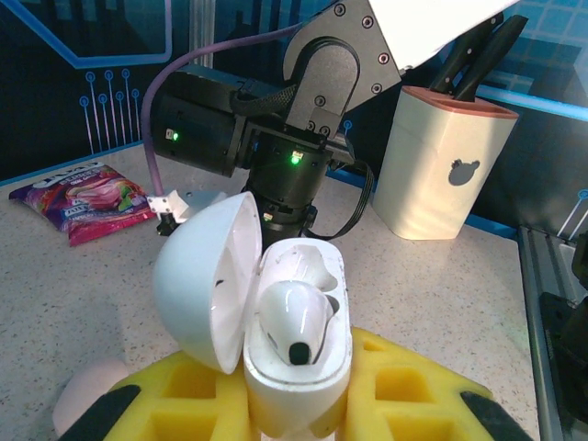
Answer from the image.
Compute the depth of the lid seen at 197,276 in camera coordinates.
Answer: 2.3 in
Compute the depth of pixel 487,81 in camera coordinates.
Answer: 23.2 in
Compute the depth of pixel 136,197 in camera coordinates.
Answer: 18.8 in
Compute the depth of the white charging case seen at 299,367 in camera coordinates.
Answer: 2.4 in
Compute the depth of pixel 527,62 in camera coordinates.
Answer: 21.8 in
